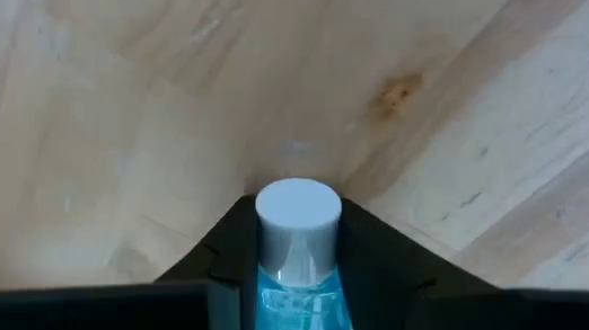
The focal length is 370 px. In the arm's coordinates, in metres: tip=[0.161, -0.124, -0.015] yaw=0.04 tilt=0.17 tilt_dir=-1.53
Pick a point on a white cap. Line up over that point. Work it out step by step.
White cap: pixel (298, 212)
Spot straight below the gripper: (298, 211)
Gap right in the image: about -0.001 m
Gap up in the image: about 0.013 m
Image right, in the arm's axes = (cos(yaw), sin(yaw)) = (cos(0.04), sin(0.04)) = (0.999, 0.040)
Image up, in the arm's axes = (-sin(yaw), cos(yaw)) = (-0.040, 0.999)
Move = gap right * image right + gap up * image up = -0.001 * (0.999, 0.040) + 0.013 * (-0.040, 0.999) = (-0.002, 0.013) m
Target = tip + move = (0.161, -0.124) + (-0.002, 0.013) = (0.159, -0.111) m
Distance to move = sqrt((-0.002)^2 + 0.013^2) = 0.013 m
Lined up already (within 0.02 m)? 0.013 < 0.02, so yes
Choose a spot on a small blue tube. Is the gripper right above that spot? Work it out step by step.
Small blue tube: pixel (296, 296)
Spot straight below the gripper: (298, 211)
Gap right in the image: about -0.001 m
Gap up in the image: about -0.011 m
Image right, in the arm's axes = (cos(yaw), sin(yaw)) = (cos(0.04), sin(0.04)) = (0.999, 0.040)
Image up, in the arm's axes = (-sin(yaw), cos(yaw)) = (-0.040, 0.999)
Move = gap right * image right + gap up * image up = -0.001 * (0.999, 0.040) + (-0.011) * (-0.040, 0.999) = (-0.001, -0.011) m
Target = tip + move = (0.161, -0.124) + (-0.001, -0.011) = (0.160, -0.135) m
Distance to move = sqrt((-0.001)^2 + (-0.011)^2) = 0.011 m
Lined up (within 0.02 m)? 0.011 < 0.02, so yes
